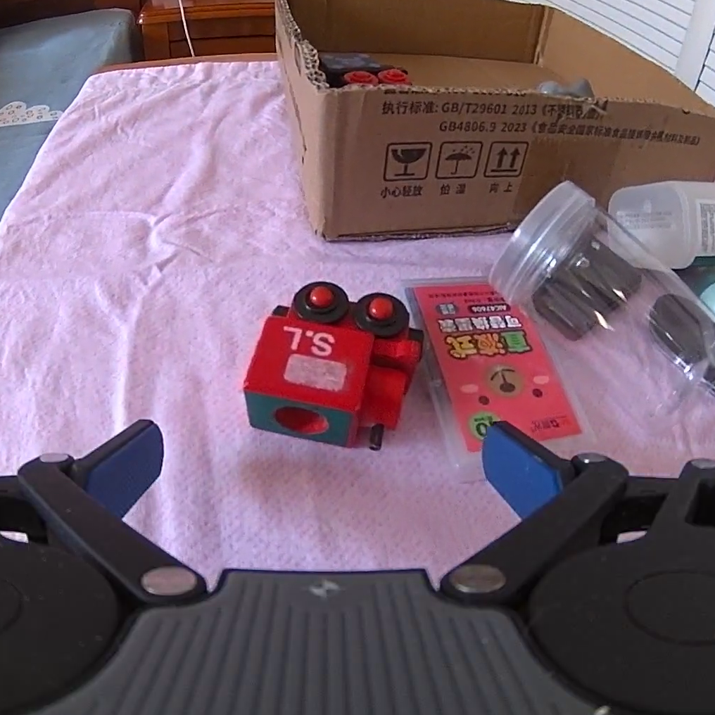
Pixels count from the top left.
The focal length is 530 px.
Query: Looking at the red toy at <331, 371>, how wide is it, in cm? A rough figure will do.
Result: Approximately 5 centimeters.
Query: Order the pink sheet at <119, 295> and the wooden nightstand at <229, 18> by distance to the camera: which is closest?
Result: The pink sheet.
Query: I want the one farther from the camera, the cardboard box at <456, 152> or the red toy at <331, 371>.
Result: The cardboard box.
